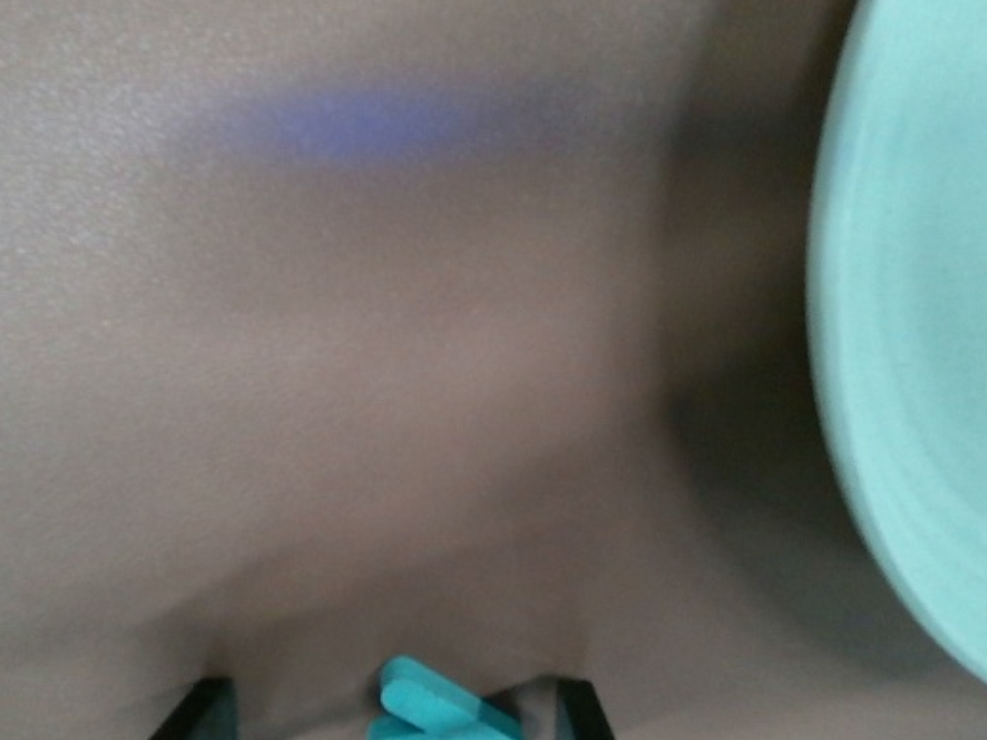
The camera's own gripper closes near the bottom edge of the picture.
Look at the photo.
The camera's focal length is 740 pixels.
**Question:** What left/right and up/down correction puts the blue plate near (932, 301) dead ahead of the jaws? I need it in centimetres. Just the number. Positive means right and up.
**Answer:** (9.1, 8.8)

